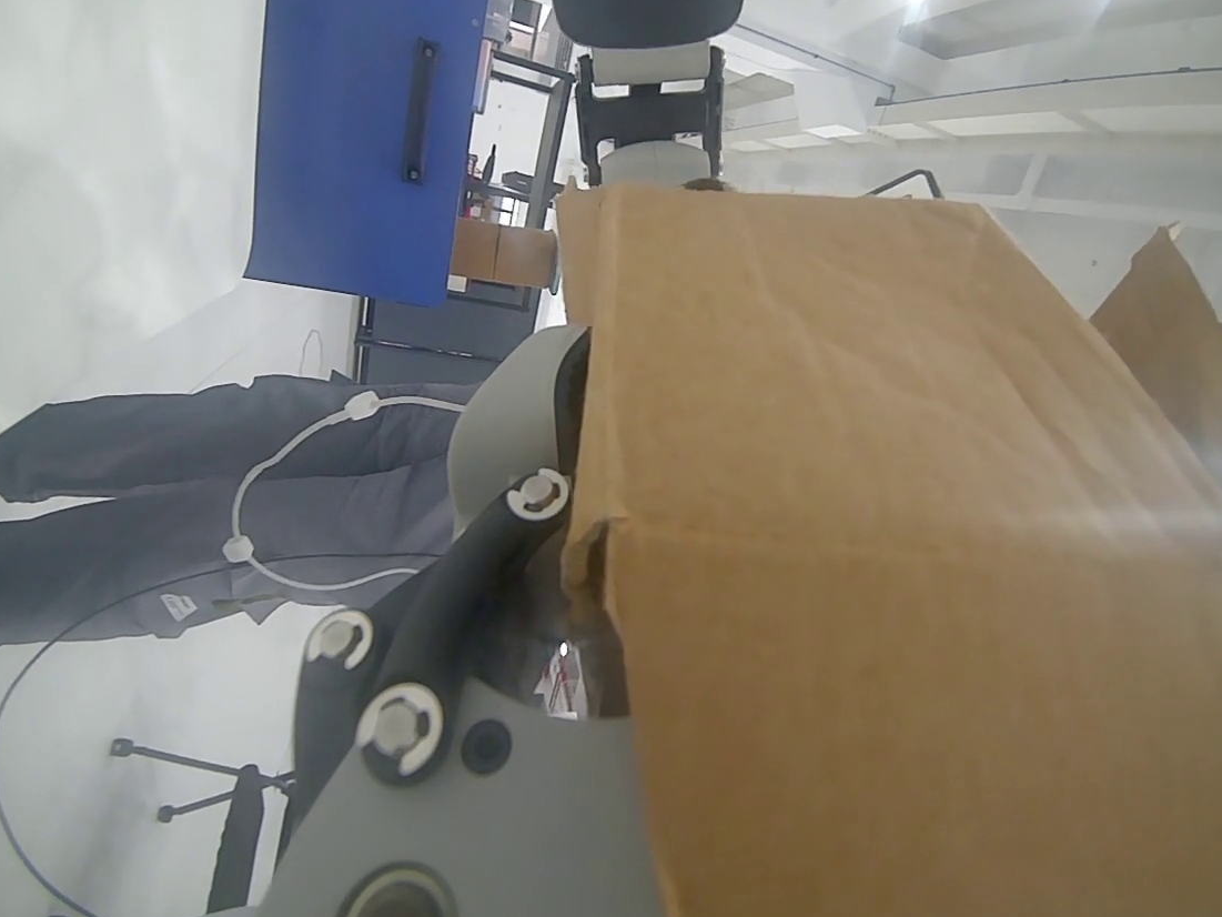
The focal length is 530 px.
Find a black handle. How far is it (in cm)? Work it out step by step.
Position in the image: (427, 51)
Endpoints: (410, 181), (428, 40)
Size in pixels = sqrt((428 - 410)^2 + (181 - 40)^2) = 142 px
Physical size ≈ 13.8 cm
Distance = focal length * physical size / size in pixels = 530 * 13.8 / 142 = 51.5 cm
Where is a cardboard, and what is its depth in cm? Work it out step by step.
Position in the image: (516, 255)
Endpoints: (500, 282), (509, 225)
Size in pixels = sqrt((509 - 500)^2 + (282 - 225)^2) = 58 px
Physical size ≈ 8.2 cm
Distance = focal length * physical size / size in pixels = 530 * 8.2 / 58 = 74.9 cm
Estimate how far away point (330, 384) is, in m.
1.01
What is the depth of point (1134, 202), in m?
4.10
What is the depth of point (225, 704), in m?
2.24
